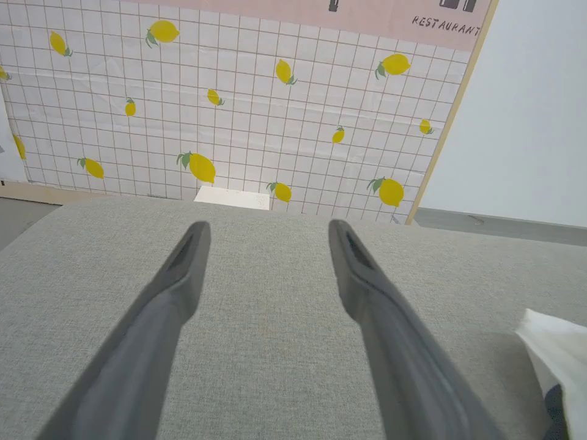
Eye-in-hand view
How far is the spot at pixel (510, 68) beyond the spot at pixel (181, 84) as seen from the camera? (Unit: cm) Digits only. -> 19.9
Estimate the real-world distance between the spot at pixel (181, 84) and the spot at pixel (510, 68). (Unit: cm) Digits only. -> 99.4
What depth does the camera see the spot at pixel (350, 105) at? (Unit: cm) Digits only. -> 84.2
